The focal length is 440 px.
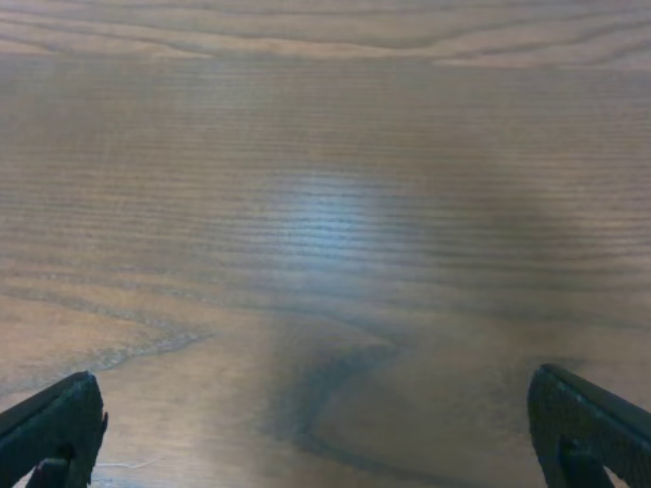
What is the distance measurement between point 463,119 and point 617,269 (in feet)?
0.35

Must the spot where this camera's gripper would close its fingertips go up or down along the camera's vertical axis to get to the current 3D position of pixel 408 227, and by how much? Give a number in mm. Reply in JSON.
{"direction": "up", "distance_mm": 43}

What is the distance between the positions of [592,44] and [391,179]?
0.559 feet

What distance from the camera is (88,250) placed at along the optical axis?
8.17 inches

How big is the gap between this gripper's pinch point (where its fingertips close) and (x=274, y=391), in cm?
8.9

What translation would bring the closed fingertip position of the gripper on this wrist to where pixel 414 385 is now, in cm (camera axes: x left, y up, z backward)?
(-4.0, -2.3, -8.5)

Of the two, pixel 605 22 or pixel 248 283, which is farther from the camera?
pixel 605 22

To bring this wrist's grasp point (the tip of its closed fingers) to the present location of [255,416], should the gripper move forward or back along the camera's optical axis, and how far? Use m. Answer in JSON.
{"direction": "forward", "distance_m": 0.078}

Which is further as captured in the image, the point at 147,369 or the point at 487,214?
the point at 487,214

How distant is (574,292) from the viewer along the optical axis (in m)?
0.20

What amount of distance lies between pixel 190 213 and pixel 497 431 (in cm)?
16.7

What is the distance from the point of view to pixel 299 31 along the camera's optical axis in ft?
0.94

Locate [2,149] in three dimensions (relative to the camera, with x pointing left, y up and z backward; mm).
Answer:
(182, 53, -237)

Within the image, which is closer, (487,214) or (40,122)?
(487,214)

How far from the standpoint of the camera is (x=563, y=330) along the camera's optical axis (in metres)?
0.19

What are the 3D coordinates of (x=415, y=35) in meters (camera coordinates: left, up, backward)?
(-0.058, 0.134, -0.285)

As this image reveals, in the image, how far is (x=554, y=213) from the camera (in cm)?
22.1

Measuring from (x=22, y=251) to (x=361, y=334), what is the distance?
16.8 centimetres

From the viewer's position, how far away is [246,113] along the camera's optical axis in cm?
25.1

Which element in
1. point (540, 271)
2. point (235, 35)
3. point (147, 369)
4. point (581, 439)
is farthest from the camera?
point (235, 35)

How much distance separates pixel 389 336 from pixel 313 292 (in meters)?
0.04

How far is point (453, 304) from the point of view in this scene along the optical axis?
19.7 centimetres

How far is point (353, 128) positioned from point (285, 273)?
0.314 feet

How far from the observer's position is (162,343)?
0.19 metres

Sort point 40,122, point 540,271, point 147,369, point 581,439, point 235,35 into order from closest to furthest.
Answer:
point 581,439, point 147,369, point 540,271, point 40,122, point 235,35

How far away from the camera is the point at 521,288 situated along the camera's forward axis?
0.20m

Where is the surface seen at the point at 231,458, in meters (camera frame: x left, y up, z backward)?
(0.036, -0.082, -0.166)
